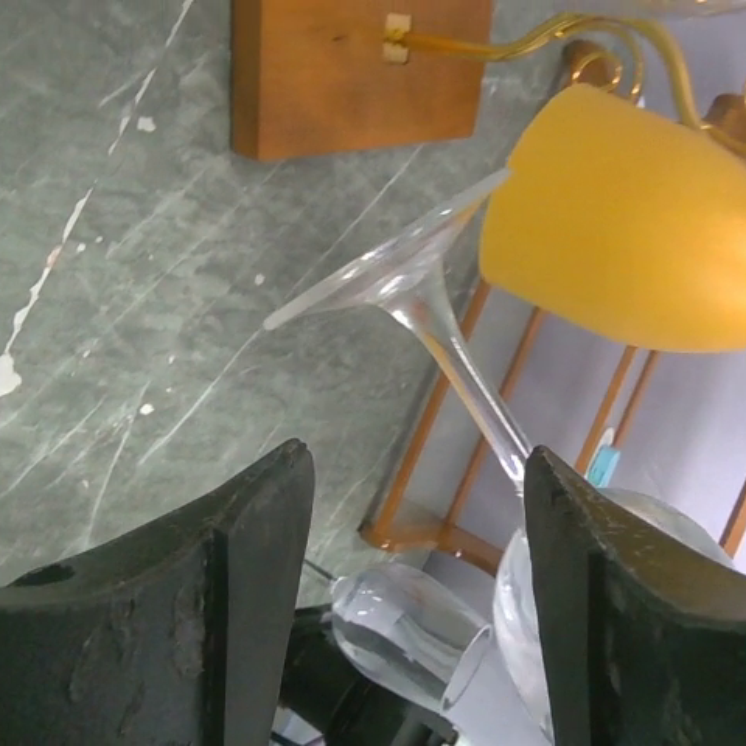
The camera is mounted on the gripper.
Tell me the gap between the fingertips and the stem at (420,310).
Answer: ~0.04m
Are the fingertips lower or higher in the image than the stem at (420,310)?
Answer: lower
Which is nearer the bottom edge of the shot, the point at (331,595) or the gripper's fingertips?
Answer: the point at (331,595)
